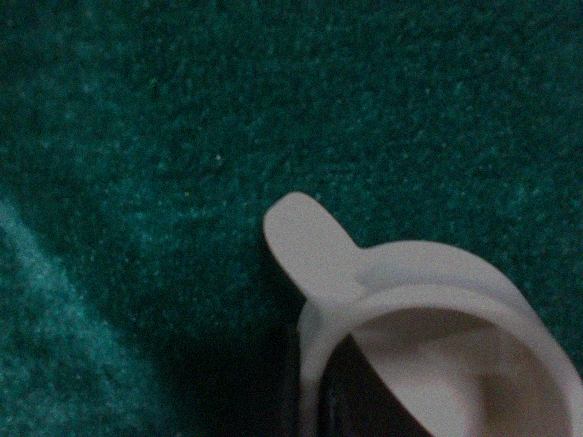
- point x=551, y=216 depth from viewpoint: 5.1 in
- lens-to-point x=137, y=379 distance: 5.3 in
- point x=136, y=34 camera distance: 4.6 in
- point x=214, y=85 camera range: 4.7 in
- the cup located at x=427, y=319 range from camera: 4.9 in
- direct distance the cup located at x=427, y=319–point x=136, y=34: 3.4 in
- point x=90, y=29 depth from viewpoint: 4.6 in
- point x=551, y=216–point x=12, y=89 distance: 4.8 in
